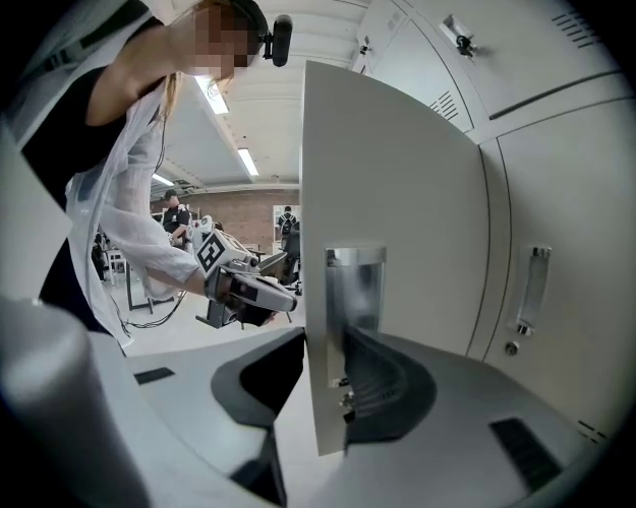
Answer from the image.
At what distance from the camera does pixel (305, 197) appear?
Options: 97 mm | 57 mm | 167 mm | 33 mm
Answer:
97 mm
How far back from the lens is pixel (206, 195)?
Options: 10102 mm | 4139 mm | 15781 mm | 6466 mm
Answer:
4139 mm
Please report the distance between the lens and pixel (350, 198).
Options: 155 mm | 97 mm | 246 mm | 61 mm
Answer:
97 mm
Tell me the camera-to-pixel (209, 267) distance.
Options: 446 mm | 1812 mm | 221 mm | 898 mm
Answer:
221 mm
